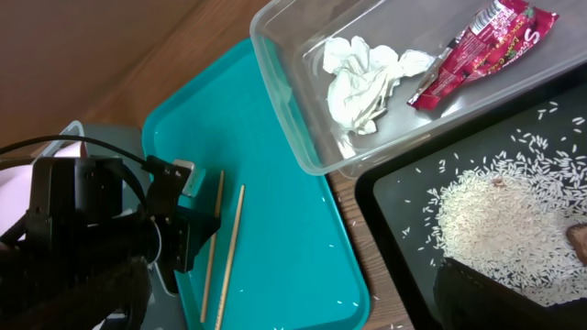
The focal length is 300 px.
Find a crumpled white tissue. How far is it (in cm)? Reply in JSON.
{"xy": [367, 77], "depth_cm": 32.6}
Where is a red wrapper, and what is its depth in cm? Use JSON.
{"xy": [481, 46], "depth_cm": 28.2}
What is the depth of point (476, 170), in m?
0.29
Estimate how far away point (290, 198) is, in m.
0.40
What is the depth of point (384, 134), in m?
0.33
